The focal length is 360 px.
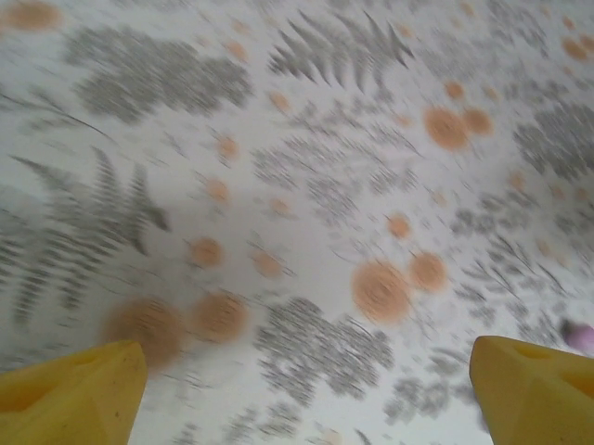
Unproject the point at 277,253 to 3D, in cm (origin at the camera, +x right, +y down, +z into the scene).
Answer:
(-1.5, 1.9, 23.1)

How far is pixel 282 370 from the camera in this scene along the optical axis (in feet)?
0.667

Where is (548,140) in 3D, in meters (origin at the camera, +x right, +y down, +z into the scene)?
(0.250, -0.083, 0.360)

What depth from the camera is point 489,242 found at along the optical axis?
0.284 meters

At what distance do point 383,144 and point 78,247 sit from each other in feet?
0.749

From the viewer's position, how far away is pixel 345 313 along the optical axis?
22.7cm

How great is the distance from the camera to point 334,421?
200 millimetres

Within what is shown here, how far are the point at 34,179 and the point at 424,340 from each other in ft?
0.846

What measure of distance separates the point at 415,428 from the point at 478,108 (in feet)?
0.958

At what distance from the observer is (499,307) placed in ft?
0.857

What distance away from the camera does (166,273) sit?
0.680 feet

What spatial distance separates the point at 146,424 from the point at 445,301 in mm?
197

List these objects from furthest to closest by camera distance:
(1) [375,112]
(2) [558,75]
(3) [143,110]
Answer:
(2) [558,75]
(1) [375,112]
(3) [143,110]

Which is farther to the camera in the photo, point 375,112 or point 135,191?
point 375,112

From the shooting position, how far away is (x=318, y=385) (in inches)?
8.08

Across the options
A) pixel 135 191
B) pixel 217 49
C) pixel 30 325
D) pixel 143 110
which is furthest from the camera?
pixel 217 49

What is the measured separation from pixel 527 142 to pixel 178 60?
327 mm

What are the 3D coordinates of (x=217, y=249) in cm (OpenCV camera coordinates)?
(-5.0, 1.6, 22.1)

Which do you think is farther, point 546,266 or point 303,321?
point 546,266

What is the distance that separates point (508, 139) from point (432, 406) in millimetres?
257

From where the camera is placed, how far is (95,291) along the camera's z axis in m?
0.193

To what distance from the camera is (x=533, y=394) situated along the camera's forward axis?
0.072 m

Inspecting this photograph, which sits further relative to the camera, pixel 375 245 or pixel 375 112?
pixel 375 112
